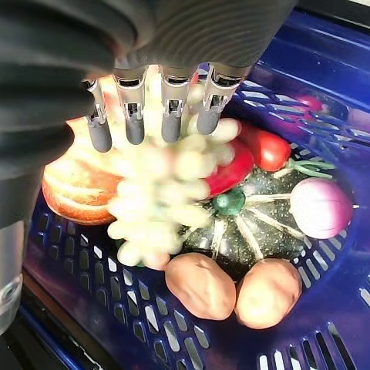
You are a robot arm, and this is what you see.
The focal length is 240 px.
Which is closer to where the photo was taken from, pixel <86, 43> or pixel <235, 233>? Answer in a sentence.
Pixel <86, 43> is the nearer one.
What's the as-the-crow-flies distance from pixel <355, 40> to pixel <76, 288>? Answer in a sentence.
My estimate is 0.300 metres.
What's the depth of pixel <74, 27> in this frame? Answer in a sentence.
I'd say 0.061 metres.
